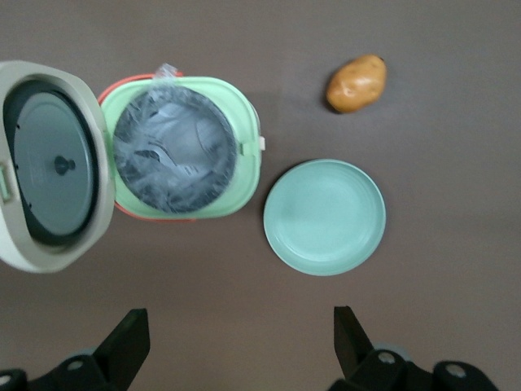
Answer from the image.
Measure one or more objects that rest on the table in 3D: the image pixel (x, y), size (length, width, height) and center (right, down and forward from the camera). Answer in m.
light green plate: [321, 217]; [0.194, 0.193, 0.016]; [0.106, 0.039, 0.526] m

